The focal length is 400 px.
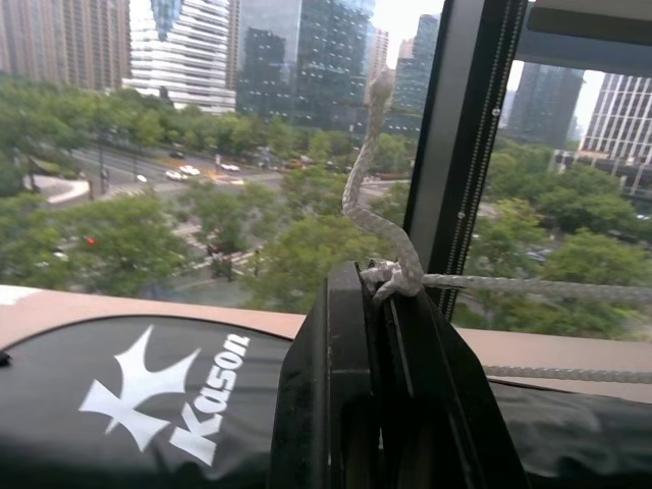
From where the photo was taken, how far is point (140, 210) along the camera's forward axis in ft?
3.129

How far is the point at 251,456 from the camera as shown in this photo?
252 mm

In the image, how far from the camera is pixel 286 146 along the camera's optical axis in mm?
899

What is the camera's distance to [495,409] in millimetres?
62

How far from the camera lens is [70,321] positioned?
368 millimetres

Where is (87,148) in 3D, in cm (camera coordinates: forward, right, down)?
(92.1, -54.1, -22.5)

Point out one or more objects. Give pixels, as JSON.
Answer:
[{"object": "cord", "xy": [509, 288]}]

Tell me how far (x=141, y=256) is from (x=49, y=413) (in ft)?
2.553

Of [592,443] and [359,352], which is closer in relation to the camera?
[359,352]

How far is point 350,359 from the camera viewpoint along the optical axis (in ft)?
0.210

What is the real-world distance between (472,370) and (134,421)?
25.9 centimetres

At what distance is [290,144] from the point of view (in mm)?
897

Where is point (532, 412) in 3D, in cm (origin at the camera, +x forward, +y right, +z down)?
(32.2, 16.5, 13.2)

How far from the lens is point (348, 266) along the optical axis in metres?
0.089

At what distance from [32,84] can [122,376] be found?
902mm

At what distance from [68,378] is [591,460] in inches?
14.80

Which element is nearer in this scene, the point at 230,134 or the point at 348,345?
the point at 348,345

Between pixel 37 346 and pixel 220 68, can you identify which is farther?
pixel 220 68
